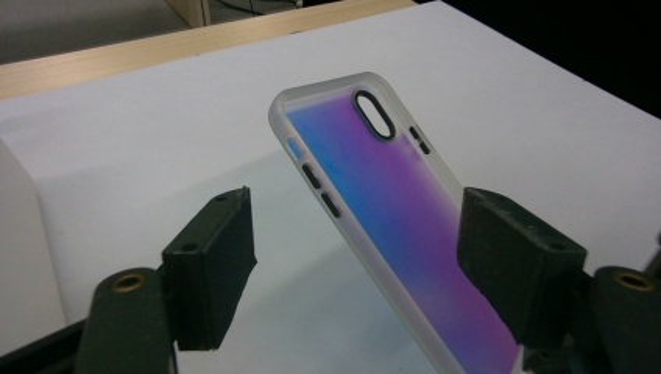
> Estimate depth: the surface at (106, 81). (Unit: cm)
about 32.2 centimetres
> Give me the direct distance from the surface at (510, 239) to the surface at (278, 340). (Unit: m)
about 0.155 metres
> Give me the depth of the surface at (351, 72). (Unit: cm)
about 40.1 centimetres
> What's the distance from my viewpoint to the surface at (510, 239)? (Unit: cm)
about 8.2 centimetres
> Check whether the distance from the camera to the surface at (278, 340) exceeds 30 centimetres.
no
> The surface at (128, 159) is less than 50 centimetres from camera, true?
yes
